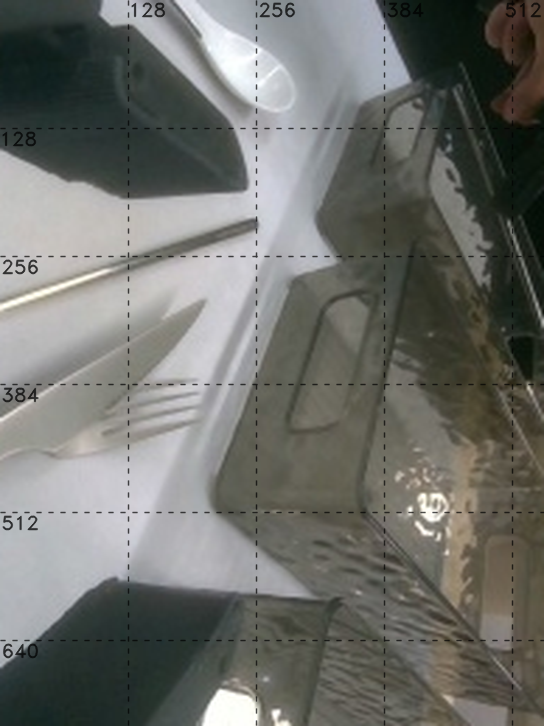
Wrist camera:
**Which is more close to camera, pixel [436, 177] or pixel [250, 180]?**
pixel [250, 180]

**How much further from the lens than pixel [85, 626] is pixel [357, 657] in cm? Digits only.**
16.4

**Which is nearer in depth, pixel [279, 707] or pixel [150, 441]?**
pixel [279, 707]

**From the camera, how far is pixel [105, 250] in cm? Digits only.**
24.5

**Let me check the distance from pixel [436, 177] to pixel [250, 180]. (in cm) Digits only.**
23.1

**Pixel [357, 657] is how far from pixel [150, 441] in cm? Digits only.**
12.1

